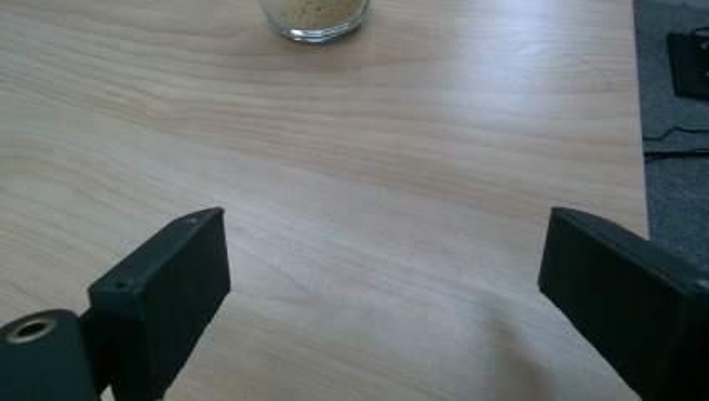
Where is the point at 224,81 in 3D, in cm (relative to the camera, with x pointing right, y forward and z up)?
(-6.5, 18.4, 6.1)

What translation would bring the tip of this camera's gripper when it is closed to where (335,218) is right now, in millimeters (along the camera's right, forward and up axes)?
(-16, 25, 0)

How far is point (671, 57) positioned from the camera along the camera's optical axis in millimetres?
1086

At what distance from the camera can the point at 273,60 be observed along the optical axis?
190 mm

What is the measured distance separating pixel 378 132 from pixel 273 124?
4.8 centimetres

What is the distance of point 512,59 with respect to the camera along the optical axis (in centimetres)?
18.0

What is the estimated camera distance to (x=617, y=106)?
0.522 ft

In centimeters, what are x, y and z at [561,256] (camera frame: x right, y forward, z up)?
(4.9, 8.6, -1.3)

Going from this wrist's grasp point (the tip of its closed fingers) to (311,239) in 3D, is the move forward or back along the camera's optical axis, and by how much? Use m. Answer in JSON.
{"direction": "forward", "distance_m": 0.021}

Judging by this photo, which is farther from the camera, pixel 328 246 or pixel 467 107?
pixel 467 107

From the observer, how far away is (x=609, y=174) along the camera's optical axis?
141 mm

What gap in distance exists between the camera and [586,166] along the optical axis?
5.64 inches

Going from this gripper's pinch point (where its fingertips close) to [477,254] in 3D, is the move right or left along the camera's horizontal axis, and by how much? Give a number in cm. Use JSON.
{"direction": "right", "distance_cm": 3.4}

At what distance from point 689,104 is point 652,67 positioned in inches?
6.44

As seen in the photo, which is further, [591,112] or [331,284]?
[591,112]

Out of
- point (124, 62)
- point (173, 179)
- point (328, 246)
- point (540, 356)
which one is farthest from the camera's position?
point (124, 62)

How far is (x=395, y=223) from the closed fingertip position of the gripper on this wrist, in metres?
0.024

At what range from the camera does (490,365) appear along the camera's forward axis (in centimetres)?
10.7

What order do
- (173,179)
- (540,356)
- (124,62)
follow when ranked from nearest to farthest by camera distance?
1. (540,356)
2. (173,179)
3. (124,62)

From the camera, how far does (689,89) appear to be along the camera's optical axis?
1.011m

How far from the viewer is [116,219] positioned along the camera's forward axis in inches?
5.61

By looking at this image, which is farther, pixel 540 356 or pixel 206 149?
pixel 206 149

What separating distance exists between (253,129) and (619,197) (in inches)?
5.95

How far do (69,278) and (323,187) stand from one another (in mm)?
98

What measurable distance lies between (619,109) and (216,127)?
18.0 centimetres

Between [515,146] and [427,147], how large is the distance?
0.120 ft

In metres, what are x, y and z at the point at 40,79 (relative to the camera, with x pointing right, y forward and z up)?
(-0.168, 0.194, 0.065)
